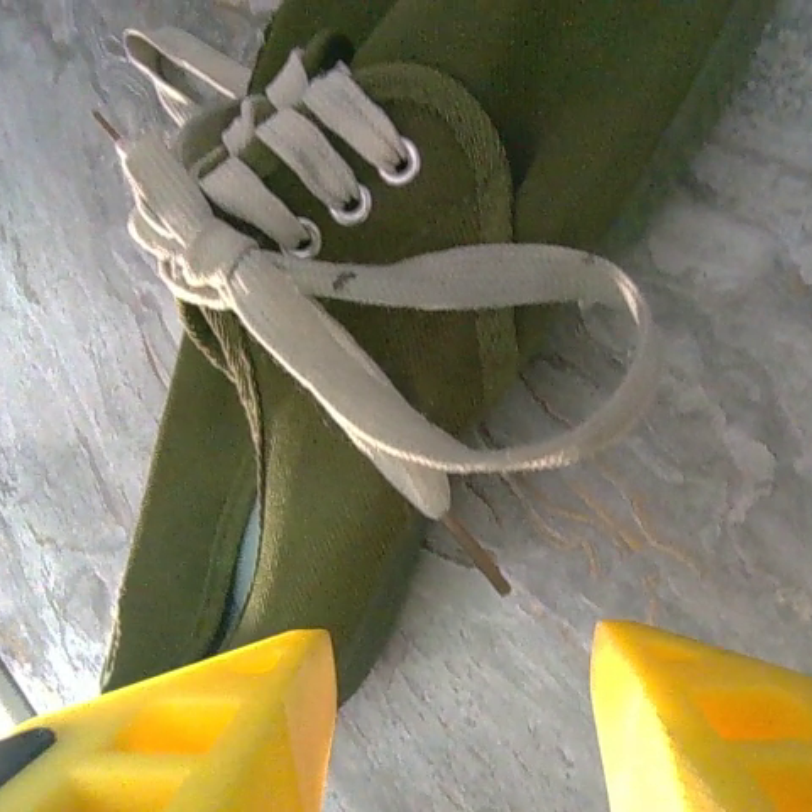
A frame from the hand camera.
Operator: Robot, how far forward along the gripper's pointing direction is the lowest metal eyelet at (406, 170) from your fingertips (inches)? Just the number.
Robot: 1.8
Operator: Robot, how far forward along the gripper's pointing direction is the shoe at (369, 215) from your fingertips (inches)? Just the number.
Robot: 1.8
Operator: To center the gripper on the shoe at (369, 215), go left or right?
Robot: left
